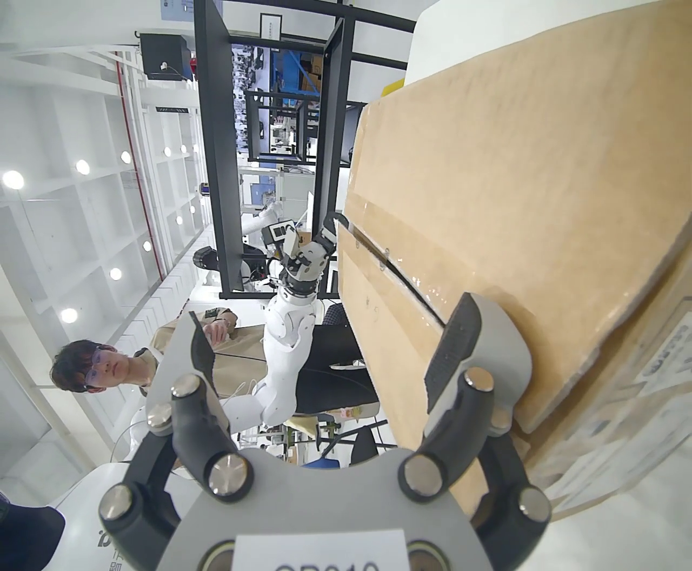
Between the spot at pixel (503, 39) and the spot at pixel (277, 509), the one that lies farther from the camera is the spot at pixel (503, 39).
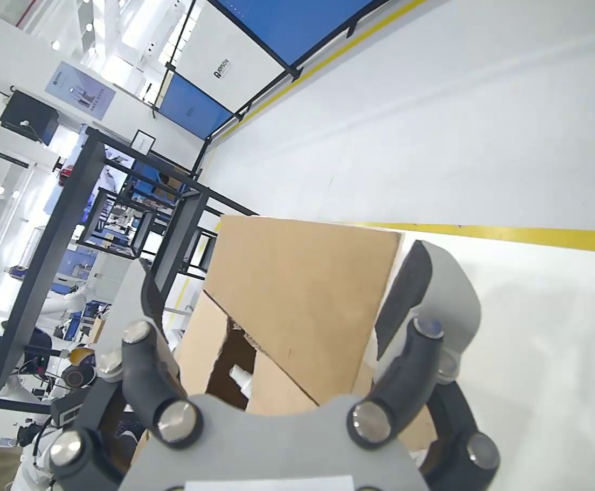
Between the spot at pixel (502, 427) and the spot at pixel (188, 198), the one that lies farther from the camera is the spot at pixel (188, 198).
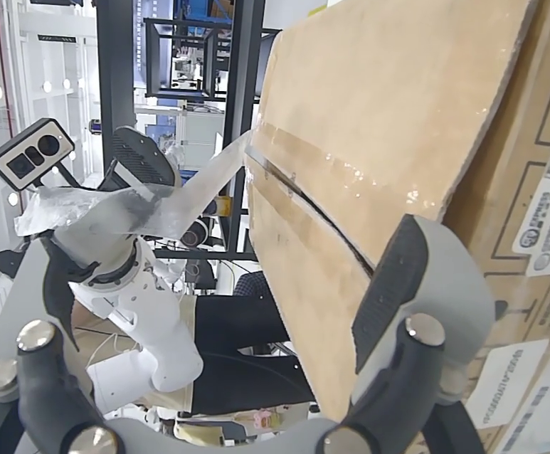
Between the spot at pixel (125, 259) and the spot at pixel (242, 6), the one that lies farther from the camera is the spot at pixel (242, 6).
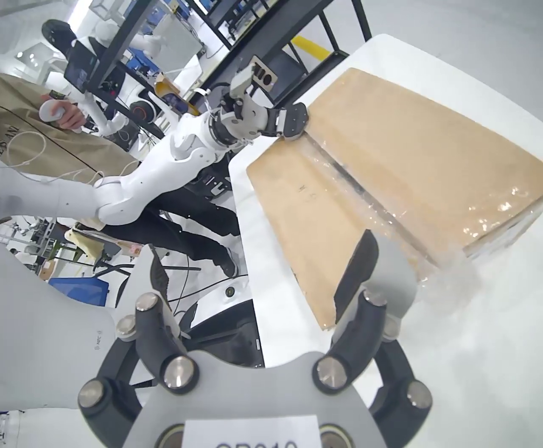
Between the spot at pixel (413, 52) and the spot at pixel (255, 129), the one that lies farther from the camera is the spot at pixel (413, 52).
